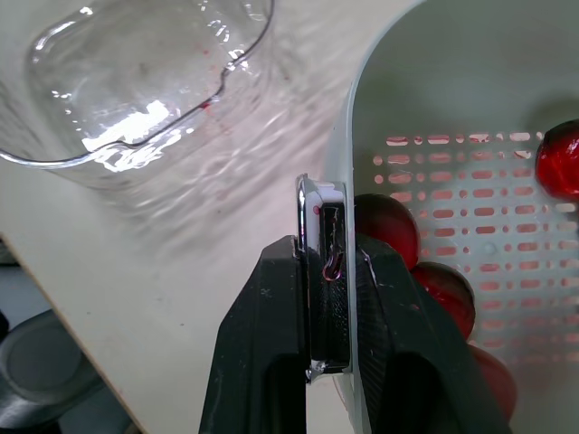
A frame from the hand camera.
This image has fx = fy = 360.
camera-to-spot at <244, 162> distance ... 22 cm.
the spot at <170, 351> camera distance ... 20 cm.
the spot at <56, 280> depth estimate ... 20 cm.
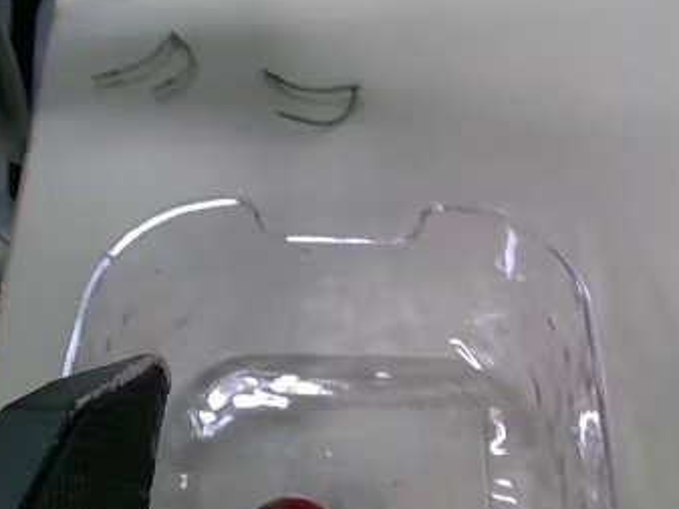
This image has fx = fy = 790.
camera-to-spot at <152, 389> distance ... 10 cm.
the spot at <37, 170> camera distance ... 37 cm.
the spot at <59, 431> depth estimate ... 7 cm.
